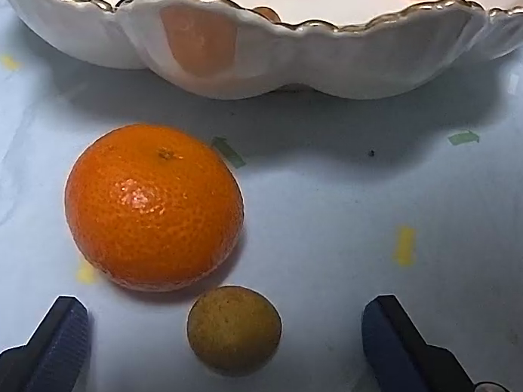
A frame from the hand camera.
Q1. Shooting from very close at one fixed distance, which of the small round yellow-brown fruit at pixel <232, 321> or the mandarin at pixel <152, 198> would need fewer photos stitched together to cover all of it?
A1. the small round yellow-brown fruit

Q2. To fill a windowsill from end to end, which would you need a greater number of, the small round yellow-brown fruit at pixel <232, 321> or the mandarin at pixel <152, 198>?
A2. the small round yellow-brown fruit

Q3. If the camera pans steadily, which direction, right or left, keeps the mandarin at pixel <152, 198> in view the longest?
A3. left

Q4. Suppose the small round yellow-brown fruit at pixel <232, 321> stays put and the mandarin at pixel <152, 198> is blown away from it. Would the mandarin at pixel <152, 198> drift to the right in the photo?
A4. no

